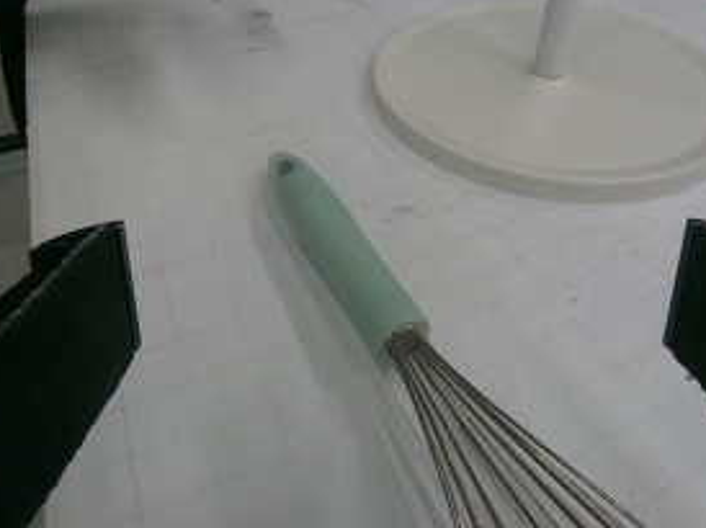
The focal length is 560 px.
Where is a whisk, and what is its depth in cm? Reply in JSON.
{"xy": [511, 485], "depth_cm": 16.9}
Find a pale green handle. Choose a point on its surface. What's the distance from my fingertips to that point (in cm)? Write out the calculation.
Where the fingertips would meet: at (384, 250), depth ≈ 11.2 cm
Pale green handle: at (374, 302), depth ≈ 19.1 cm
Ahead = object depth - fingertip depth = 19.1 - 11.2 = 7.9 cm
Right of the fingertips ≈ 0.3 cm
Down from the fingertips ≈ 2.2 cm
Straight-line distance = sqrt(ahead^2 + right^2 + down^2) = sqrt(7.9^2 + 0.3^2 + 2.2^2) = 8.2 cm
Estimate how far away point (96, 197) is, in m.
0.275
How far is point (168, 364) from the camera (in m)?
0.205
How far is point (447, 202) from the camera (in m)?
0.265
